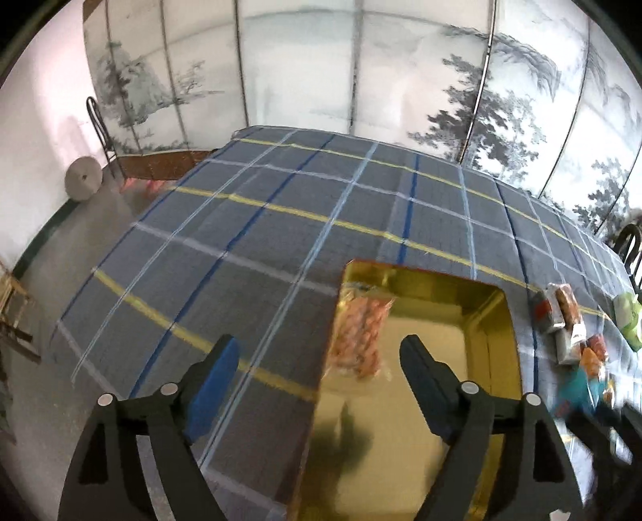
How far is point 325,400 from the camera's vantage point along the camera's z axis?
195 mm

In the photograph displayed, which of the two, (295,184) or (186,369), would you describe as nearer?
(186,369)

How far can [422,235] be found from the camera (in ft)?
1.077

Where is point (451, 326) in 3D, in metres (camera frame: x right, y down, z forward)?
(0.145, 0.059, 0.240)

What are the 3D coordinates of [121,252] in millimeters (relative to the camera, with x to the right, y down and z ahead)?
(-317, -32, 299)

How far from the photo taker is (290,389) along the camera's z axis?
0.663ft

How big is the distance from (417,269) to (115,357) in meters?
0.347

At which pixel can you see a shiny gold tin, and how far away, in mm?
(494, 321), 217 mm

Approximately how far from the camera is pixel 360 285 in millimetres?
248

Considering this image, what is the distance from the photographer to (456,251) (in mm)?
311

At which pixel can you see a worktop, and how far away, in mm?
(281, 192), 382 mm

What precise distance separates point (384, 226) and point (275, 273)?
16.6 cm

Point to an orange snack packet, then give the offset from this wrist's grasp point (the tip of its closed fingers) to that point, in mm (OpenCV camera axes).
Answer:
[359, 337], offset (35, 23, 81)

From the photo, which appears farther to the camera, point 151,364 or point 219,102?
point 219,102

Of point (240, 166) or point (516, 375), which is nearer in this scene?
point (516, 375)

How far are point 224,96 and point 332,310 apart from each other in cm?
121.8

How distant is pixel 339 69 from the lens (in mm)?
745

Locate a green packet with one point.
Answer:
(626, 317)

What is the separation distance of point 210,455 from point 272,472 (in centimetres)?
5.7

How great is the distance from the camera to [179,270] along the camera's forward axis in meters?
0.281

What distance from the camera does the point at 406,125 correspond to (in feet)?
2.792
